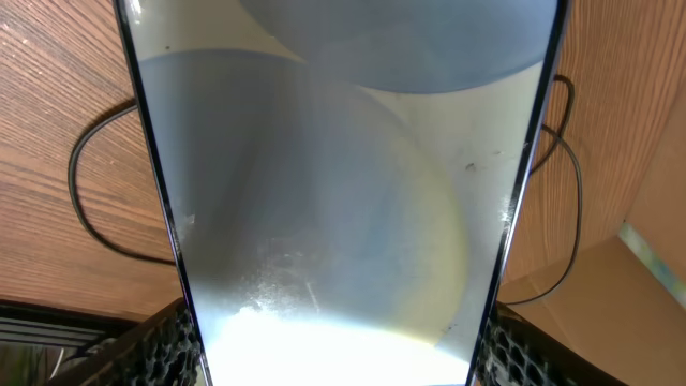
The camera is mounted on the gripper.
Of the point at <268, 217> and the point at <80, 118>, which one is farther from the camera?
the point at <80, 118>
i need the depth for the point at <57, 236>
(in millimeters)
roughly 317 millimetres
I need to know if the point at <101, 369> is closer than 100 millimetres to the camera. Yes or no?
yes
Compute the depth of the point at <132, 202> in camera coordinates. (in millimeters)
roughly 311 millimetres
How far is the point at <163, 324> from where the picture was taken? (in millimeters)
roughly 77 millimetres
i need the depth for the point at <296, 56>
(in millimeters)
roughly 62 millimetres
